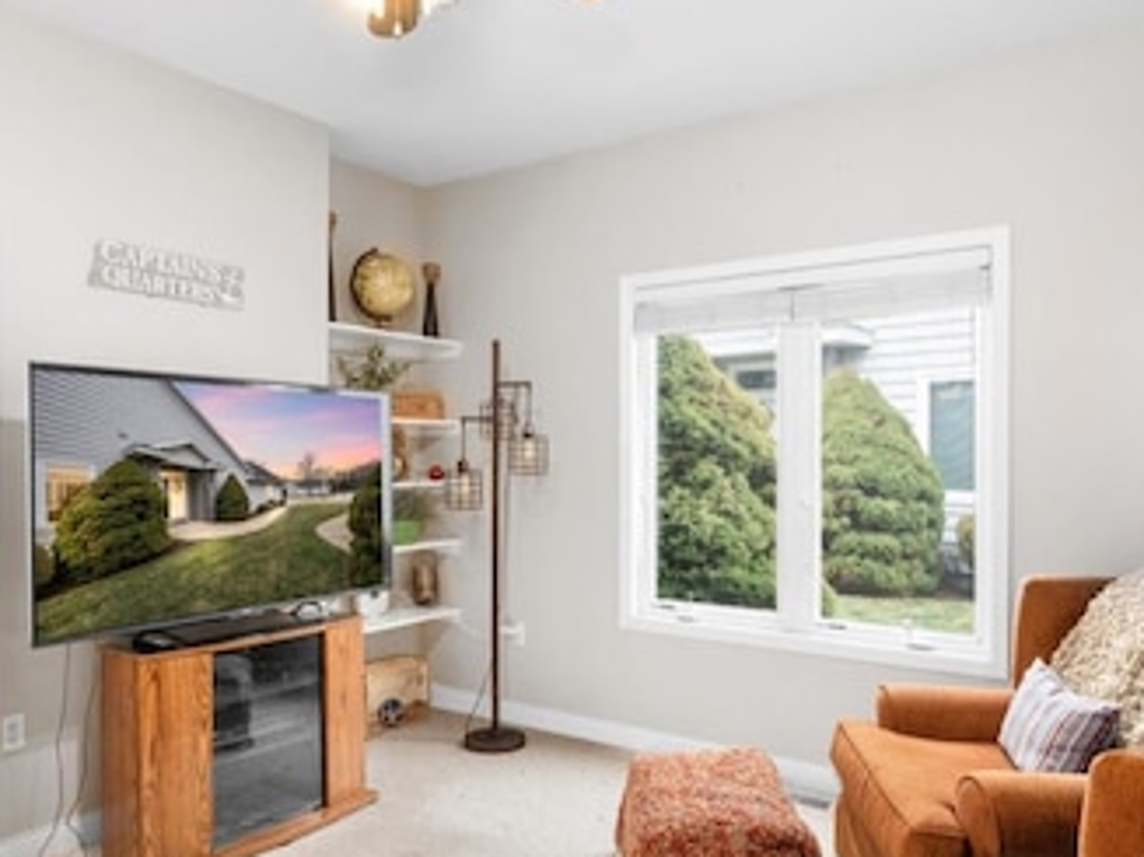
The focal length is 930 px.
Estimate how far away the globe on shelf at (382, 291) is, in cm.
431.6
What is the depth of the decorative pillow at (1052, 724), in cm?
229.7
